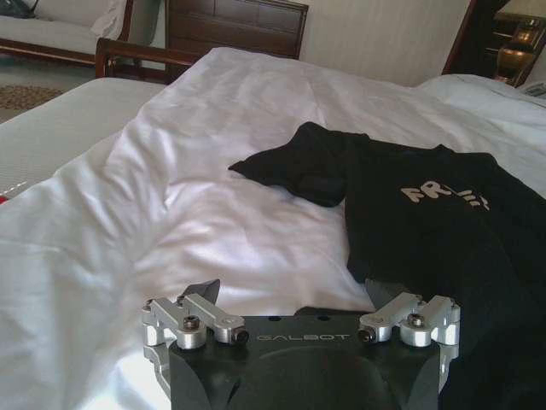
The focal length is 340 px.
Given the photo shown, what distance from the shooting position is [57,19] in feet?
9.697

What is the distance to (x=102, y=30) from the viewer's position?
262.7 centimetres

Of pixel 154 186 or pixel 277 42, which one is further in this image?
pixel 277 42

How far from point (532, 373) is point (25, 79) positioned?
3370 millimetres

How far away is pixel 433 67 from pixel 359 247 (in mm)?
3690

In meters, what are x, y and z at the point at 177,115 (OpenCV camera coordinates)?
(-0.190, -0.184, 0.663)

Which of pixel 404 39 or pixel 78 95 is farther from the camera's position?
pixel 404 39

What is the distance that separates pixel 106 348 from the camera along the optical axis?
25.8 cm

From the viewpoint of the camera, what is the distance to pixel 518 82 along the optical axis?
2.250m

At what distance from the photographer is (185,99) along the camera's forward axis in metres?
0.796

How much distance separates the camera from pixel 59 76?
2817 millimetres

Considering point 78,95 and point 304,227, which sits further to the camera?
point 78,95

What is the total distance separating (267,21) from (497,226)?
2.773 metres

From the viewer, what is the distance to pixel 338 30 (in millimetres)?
3203

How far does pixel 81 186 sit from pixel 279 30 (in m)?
2.829

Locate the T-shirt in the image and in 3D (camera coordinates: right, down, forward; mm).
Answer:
[409, 206], at (195, -4, 483)

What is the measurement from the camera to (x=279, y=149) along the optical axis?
579 millimetres

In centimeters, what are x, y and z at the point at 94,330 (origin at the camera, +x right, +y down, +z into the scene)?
(-15.0, 10.1, 27.8)
